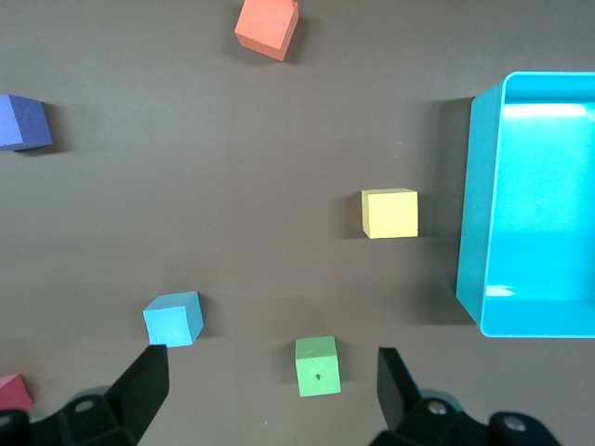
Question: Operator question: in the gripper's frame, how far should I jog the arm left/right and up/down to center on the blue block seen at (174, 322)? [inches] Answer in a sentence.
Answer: Aligning the claw with the blue block seen at (174, 322) in the tool frame takes 6.3 in left and 4.6 in down.

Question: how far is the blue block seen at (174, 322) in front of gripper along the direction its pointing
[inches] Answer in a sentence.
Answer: Only counting the approach direction, the blue block seen at (174, 322) is forward of the fingertip plane by 12.8 in.

